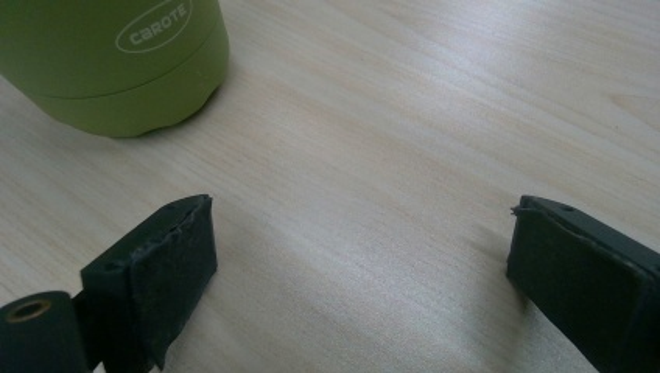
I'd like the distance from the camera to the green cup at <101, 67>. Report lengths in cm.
The green cup at <101, 67> lies at roughly 9.2 cm from the camera.
